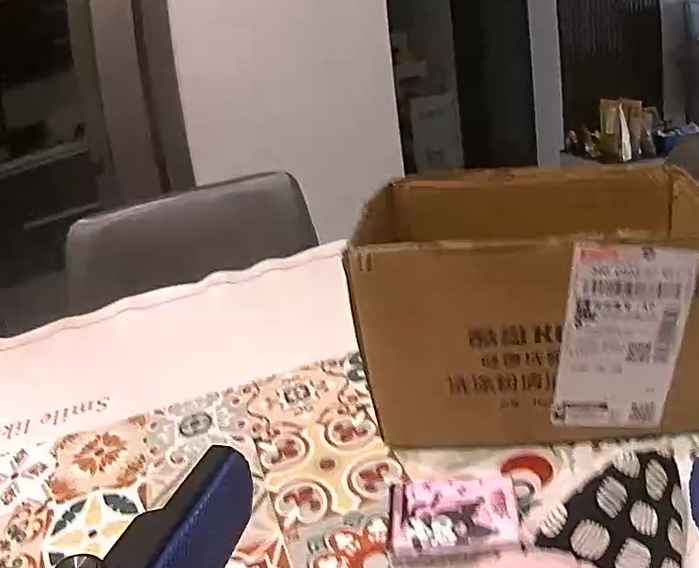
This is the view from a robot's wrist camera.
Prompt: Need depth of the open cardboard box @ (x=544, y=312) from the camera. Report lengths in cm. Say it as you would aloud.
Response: Thirty-one centimetres.

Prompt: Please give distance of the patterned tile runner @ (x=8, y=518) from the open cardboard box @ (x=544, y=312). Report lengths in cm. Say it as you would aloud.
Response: Forty-three centimetres.

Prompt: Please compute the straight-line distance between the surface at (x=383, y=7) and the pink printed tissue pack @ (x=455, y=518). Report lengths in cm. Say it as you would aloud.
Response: One hundred forty-eight centimetres.

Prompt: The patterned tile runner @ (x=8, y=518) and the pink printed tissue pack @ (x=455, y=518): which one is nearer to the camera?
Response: The pink printed tissue pack.

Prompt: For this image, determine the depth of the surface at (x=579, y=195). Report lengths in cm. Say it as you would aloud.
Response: Forty-two centimetres.

